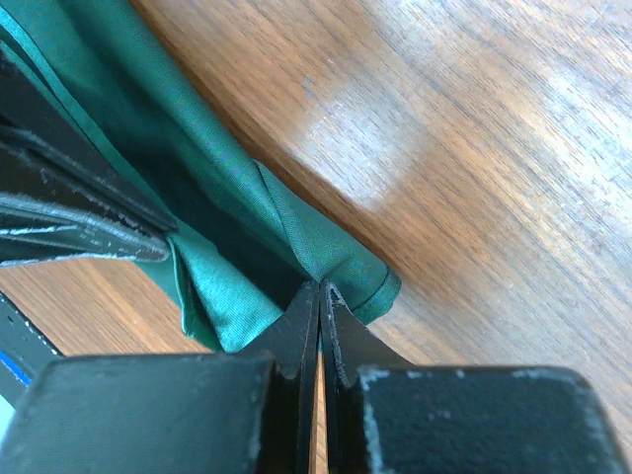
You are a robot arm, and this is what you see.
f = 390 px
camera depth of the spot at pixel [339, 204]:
6.6 in
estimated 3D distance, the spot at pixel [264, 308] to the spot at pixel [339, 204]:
2.1 in
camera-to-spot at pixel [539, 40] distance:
4.8 in
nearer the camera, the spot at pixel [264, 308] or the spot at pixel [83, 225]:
the spot at pixel [83, 225]
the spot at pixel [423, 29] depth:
5.2 in
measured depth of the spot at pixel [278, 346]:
3.3 in
